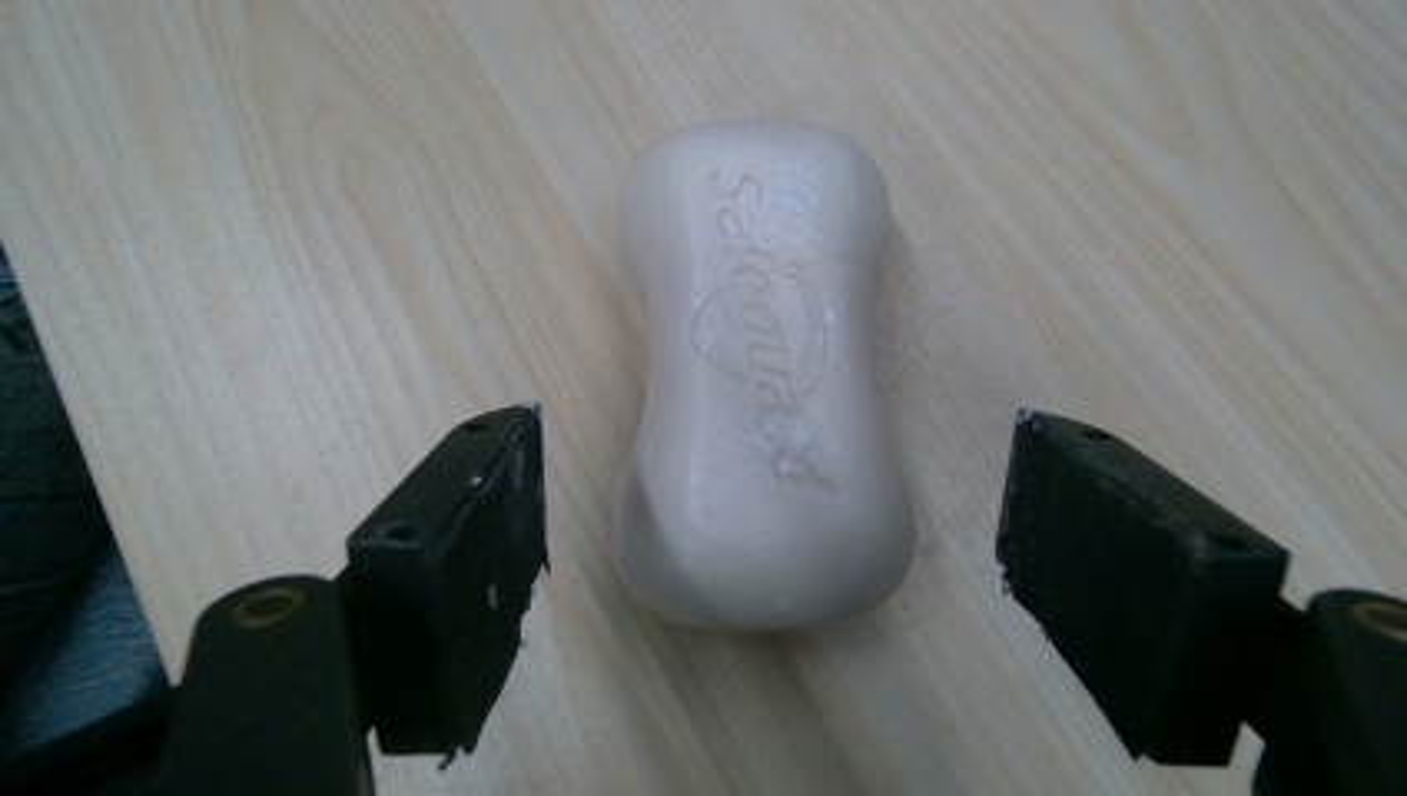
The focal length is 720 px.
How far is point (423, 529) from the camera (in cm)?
6.7
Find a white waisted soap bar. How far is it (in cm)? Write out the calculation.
Location: (764, 399)
Endpoints: (766, 124), (766, 628)
Apparent span = 628 - 124 = 504 px
Actual span ≈ 8.7 cm
Distance from the camera = focal length * actual span / apparent span = 720 * 8.7 / 504 = 12.4 cm
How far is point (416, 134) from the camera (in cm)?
16.1
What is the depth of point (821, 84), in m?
0.17
